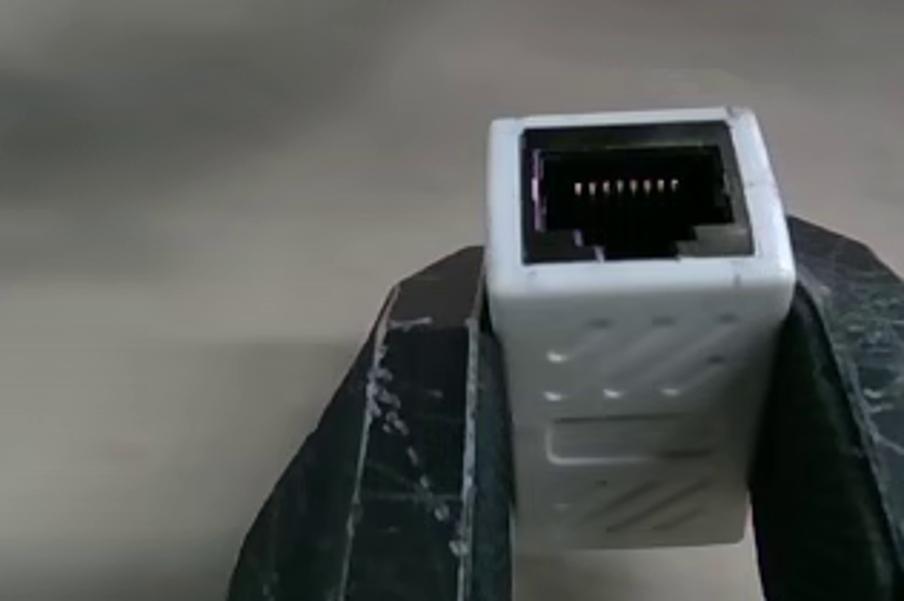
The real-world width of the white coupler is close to 0.019 m.
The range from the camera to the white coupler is 0.077 m.
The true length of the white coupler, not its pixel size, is 0.035 m.
